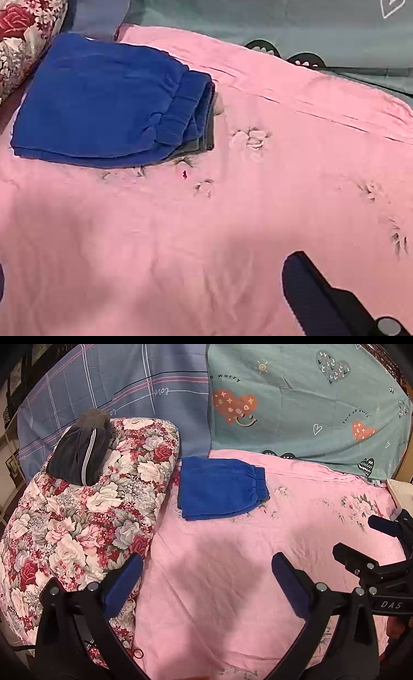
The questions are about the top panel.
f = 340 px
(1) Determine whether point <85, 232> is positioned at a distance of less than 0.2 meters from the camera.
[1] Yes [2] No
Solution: [2]
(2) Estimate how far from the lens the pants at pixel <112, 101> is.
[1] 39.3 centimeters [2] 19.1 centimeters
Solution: [1]
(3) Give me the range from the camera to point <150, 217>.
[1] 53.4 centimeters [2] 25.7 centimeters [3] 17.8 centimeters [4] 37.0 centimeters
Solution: [4]
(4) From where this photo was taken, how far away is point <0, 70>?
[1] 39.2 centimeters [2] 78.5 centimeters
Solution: [1]
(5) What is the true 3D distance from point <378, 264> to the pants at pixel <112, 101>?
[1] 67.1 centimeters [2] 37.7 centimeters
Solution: [2]
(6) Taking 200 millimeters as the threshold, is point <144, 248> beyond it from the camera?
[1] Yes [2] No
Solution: [1]
